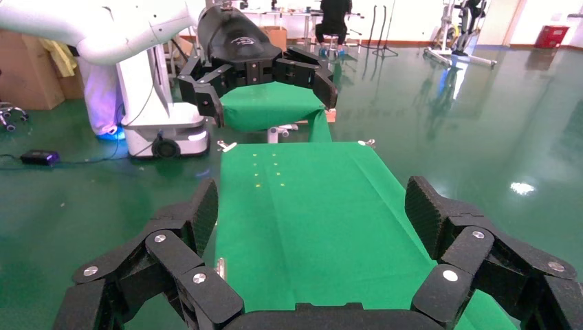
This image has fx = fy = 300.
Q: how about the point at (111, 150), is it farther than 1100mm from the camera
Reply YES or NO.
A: YES
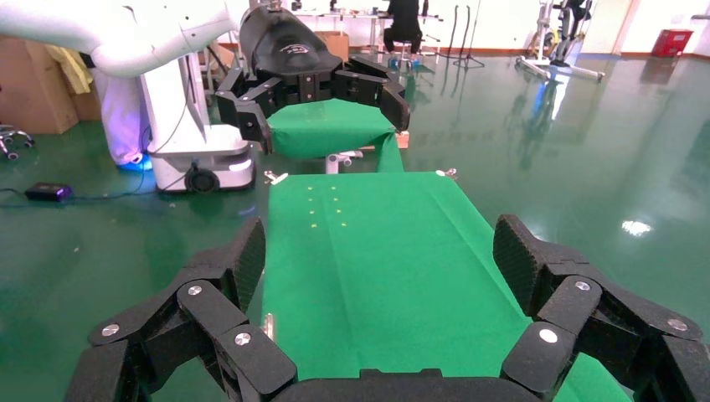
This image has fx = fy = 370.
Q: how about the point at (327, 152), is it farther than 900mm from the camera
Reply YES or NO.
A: YES
